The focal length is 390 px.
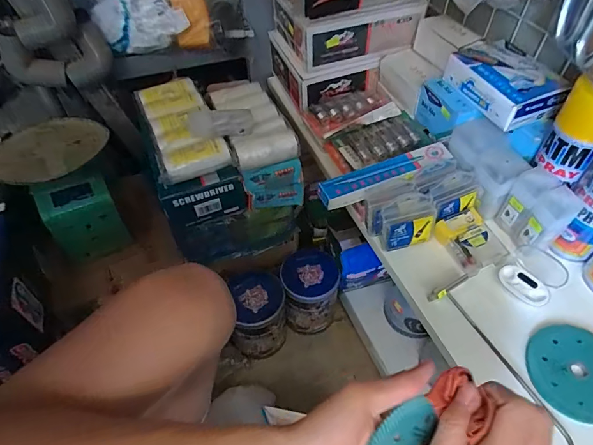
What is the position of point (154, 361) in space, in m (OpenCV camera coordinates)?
(-0.115, 0.113, 0.323)

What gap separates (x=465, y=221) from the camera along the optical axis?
51.4 centimetres

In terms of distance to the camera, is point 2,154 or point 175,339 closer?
point 175,339

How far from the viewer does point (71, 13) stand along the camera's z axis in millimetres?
612

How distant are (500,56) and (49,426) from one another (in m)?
0.655

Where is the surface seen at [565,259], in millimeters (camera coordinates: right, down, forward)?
(364, 50, 502)

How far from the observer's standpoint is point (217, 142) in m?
0.560

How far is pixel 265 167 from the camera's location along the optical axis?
1.920 ft

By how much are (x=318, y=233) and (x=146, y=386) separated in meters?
0.557

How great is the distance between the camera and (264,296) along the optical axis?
0.711 metres

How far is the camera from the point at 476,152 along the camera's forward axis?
53.3 cm

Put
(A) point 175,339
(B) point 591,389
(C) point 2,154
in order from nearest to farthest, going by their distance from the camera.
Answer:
(A) point 175,339, (B) point 591,389, (C) point 2,154

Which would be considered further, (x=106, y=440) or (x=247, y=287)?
(x=247, y=287)

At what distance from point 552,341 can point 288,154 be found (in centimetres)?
41.4

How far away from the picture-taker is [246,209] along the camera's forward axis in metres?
0.635

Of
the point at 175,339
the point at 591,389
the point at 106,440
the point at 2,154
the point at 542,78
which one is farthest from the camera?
the point at 2,154

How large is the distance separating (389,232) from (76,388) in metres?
0.365

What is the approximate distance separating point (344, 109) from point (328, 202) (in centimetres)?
18.3

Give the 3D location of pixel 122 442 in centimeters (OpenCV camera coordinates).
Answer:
(-11.6, 14.7, 26.5)

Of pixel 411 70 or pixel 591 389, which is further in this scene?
pixel 411 70

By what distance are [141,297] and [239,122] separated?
32.0cm

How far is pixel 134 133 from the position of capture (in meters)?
0.828

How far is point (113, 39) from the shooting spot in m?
0.672
